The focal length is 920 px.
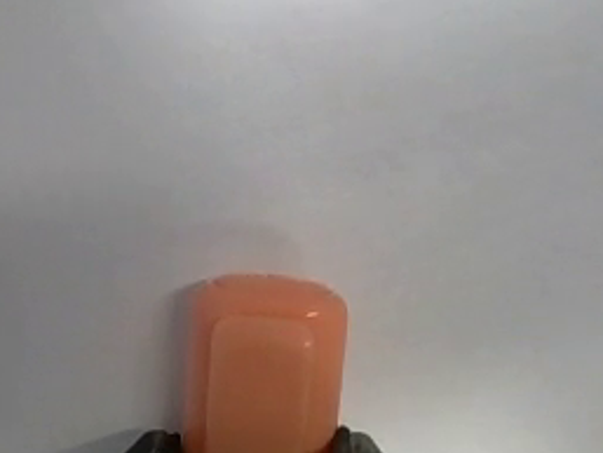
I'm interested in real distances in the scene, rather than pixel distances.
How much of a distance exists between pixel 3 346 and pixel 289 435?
44mm

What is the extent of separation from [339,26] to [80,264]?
51 mm

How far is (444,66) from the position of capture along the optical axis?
0.466 ft

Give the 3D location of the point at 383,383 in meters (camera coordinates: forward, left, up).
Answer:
(0.146, -0.013, -0.025)

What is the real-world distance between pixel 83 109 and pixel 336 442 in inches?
2.35

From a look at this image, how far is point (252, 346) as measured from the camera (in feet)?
0.417

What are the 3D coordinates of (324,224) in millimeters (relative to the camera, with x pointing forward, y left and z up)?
(141, -4, 0)

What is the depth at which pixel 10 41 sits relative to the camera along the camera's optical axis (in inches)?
5.07

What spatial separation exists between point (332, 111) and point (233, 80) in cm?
1.5

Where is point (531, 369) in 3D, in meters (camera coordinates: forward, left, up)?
(0.151, -0.038, -0.024)

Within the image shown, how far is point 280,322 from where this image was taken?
0.416 feet

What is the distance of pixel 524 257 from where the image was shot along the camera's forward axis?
148 mm

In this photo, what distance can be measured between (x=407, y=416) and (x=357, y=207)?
35 millimetres

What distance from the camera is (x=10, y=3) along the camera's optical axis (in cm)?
12.8

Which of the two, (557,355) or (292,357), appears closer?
(292,357)

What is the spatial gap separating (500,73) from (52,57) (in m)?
0.066

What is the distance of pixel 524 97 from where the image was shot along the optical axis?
145 millimetres

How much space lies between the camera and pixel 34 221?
13.2cm

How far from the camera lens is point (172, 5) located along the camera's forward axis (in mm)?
133
